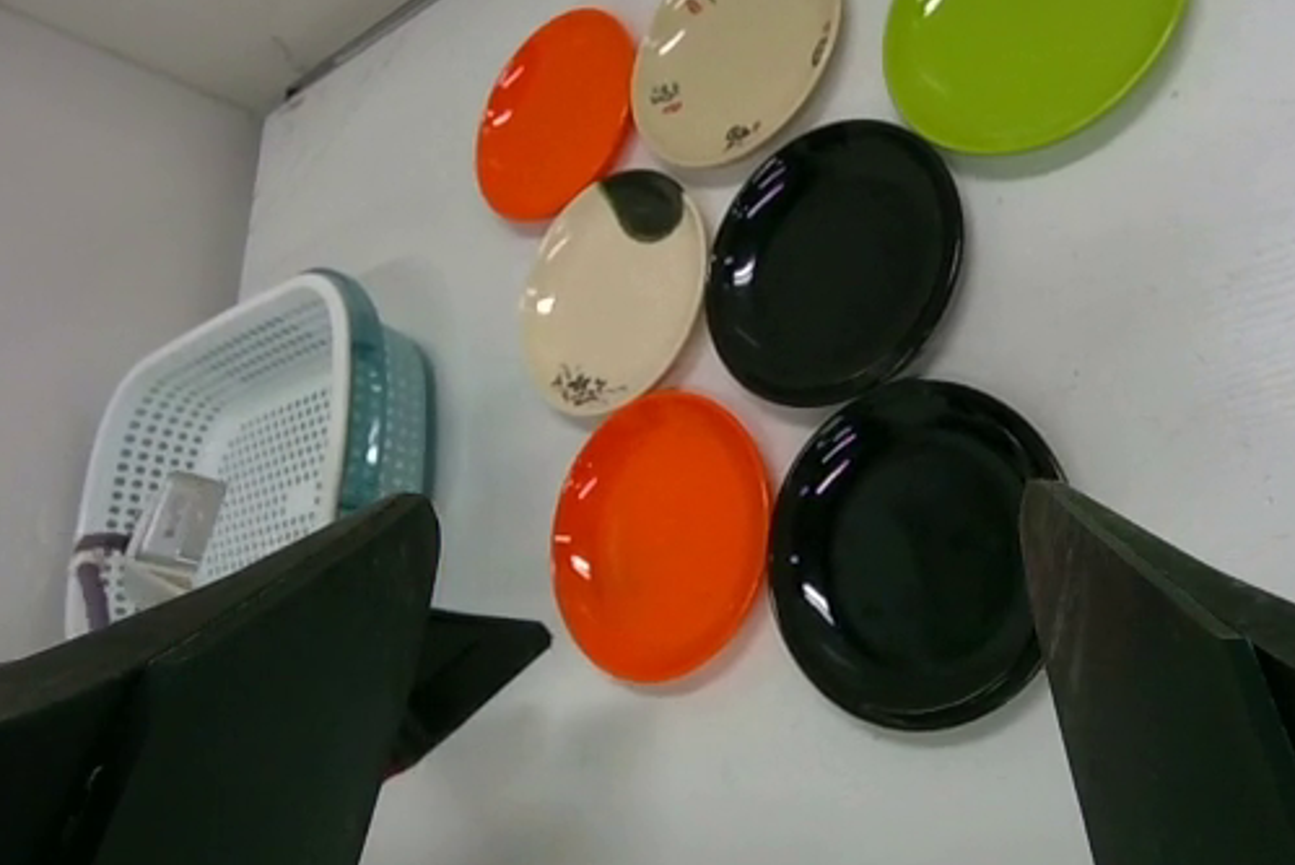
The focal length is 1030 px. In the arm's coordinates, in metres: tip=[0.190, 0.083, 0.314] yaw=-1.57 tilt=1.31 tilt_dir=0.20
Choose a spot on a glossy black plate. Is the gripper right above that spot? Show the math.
Glossy black plate: at (842, 237)
Spot straight below the gripper: (1238, 658)
Error right in the image ~ -0.149 m
Error up in the image ~ 0.214 m
Image right, in the arm's axes = (cos(yaw), sin(yaw)) = (cos(-1.57), sin(-1.57)) = (0.001, -1.000)
Image up, in the arm's axes = (-sin(yaw), cos(yaw)) = (1.000, 0.001)
Move = error right * image right + error up * image up = -0.149 * (0.001, -1.000) + 0.214 * (1.000, 0.001) = (0.214, 0.149) m
Target = tip + move = (0.190, 0.083) + (0.214, 0.149) = (0.404, 0.232) m
Length of the move = sqrt(0.214**2 + 0.149**2) = 0.261 m
Lined up (within 0.02 m)? 0.261 >= 0.02, so no
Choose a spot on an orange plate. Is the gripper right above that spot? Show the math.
Orange plate: at (663, 513)
Spot straight below the gripper: (1238, 658)
Error right in the image ~ -0.272 m
Error up in the image ~ 0.093 m
Image right, in the arm's axes = (cos(yaw), sin(yaw)) = (cos(-1.57), sin(-1.57)) = (0.001, -1.000)
Image up, in the arm's axes = (-sin(yaw), cos(yaw)) = (1.000, 0.001)
Move = error right * image right + error up * image up = -0.272 * (0.001, -1.000) + 0.093 * (1.000, 0.001) = (0.093, 0.272) m
Target = tip + move = (0.190, 0.083) + (0.093, 0.272) = (0.283, 0.355) m
Length of the move = sqrt(0.093**2 + 0.272**2) = 0.287 m
Lined up (within 0.02 m)? 0.287 >= 0.02, so no
